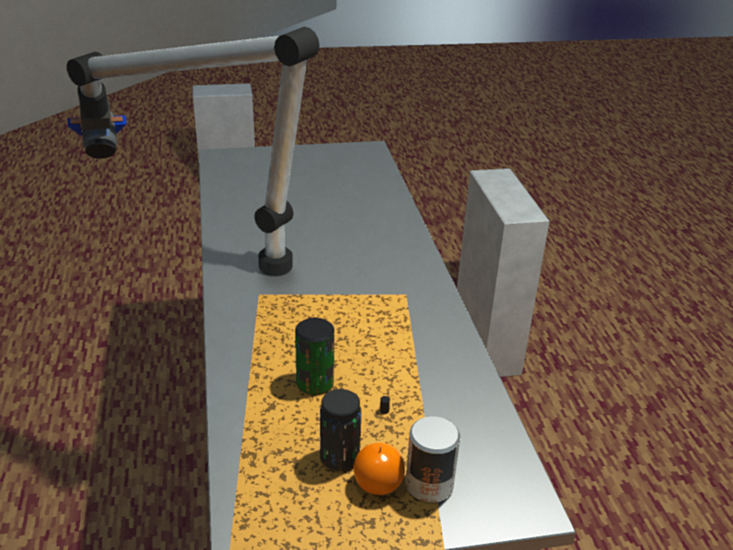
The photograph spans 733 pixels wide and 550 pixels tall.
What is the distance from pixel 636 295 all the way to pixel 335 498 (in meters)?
2.23

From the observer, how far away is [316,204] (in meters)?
1.95

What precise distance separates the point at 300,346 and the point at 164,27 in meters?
4.07

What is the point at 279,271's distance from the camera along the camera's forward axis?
168.0cm

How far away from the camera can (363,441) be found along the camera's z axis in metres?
1.29

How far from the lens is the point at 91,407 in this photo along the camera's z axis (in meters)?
2.51

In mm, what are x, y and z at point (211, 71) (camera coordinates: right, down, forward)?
(-977, -1277, 5061)

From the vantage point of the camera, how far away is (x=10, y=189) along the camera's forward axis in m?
3.69

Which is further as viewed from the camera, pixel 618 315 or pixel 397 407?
pixel 618 315

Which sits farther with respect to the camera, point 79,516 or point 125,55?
point 79,516

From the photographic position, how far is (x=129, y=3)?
15.117 feet

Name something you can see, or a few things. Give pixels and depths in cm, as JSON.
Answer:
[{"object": "jar", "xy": [340, 429], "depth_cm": 118.5}]

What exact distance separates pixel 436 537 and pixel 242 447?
33.9cm

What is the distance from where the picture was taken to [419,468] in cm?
116.0

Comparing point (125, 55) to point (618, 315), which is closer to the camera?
point (125, 55)

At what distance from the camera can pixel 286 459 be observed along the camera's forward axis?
49.44 inches

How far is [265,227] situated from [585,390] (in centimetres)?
145.8

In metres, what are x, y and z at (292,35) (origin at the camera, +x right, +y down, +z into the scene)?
(-0.127, -0.412, 1.383)
